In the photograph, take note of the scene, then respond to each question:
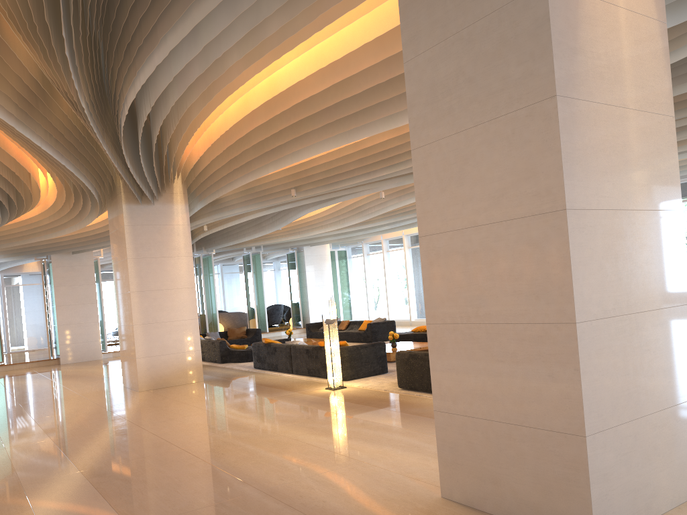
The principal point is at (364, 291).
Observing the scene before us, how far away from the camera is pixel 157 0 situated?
4.37 m

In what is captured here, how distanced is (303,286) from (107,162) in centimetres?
1495

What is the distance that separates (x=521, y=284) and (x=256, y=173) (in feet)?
23.0

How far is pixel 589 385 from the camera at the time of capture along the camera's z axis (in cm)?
329

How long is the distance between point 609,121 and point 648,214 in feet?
2.14

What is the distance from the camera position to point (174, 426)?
760 cm

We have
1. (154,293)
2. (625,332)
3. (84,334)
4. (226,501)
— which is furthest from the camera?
(84,334)

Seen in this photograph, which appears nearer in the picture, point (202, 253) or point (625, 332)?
point (625, 332)

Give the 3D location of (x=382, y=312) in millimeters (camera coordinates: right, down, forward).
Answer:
(745, 870, 24661)

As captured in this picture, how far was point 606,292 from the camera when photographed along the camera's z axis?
3.43 m

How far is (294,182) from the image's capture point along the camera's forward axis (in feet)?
38.1

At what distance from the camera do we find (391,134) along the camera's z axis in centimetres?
917

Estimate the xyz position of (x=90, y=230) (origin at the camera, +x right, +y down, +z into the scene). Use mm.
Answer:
(-7719, -1738, 16809)

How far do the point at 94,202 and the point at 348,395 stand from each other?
23.5 feet

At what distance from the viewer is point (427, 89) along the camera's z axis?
161 inches

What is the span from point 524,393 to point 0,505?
4.41m

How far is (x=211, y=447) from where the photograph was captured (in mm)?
6338

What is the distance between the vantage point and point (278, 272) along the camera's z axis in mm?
31876

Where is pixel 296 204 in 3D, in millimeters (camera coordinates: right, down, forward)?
(-1481, -1917, 13106)

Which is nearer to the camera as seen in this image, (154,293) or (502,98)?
(502,98)

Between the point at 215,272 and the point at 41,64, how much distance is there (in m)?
24.8

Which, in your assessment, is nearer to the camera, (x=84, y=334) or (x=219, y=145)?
(x=219, y=145)

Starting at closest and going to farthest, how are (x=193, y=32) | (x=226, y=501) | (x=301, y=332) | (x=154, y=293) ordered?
(x=226, y=501) < (x=193, y=32) < (x=154, y=293) < (x=301, y=332)
